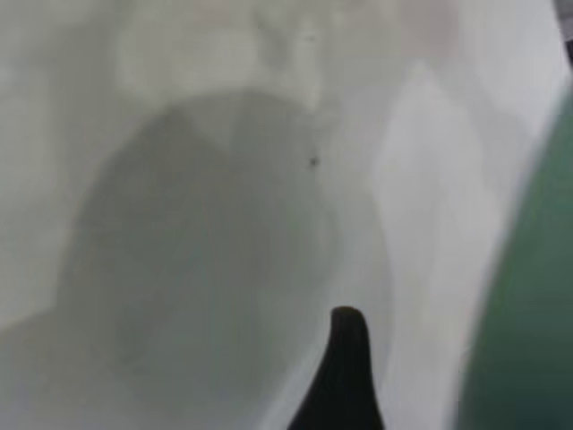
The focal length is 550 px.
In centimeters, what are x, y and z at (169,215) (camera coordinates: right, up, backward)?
(-4.9, 0.2, -21.9)

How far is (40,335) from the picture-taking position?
17.8 cm

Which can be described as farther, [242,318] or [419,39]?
[419,39]

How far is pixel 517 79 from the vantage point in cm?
54.9

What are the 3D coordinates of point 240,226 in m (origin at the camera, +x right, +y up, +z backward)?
(-0.024, -0.002, -0.247)

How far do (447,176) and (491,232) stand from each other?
8.6 centimetres

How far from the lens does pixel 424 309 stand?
367mm

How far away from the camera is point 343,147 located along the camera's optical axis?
12.32 inches

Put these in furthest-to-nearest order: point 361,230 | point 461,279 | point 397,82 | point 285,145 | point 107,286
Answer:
point 461,279, point 397,82, point 361,230, point 285,145, point 107,286

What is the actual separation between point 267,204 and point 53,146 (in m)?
0.103

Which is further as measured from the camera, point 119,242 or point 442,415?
point 442,415

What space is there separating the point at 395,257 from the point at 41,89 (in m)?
0.229

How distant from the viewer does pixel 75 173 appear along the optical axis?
0.626 feet

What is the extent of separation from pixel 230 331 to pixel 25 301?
88 mm

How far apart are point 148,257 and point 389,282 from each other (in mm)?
173

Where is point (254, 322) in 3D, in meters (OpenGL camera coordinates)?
(-0.017, -0.046, -0.249)

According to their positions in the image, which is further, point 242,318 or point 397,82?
point 397,82

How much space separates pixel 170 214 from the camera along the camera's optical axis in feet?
0.717

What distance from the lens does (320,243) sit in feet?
0.950

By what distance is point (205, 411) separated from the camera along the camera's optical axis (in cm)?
22.3

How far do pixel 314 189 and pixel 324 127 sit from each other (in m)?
0.037

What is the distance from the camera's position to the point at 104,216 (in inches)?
7.77

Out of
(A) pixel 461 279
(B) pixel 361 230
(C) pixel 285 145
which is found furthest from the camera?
(A) pixel 461 279
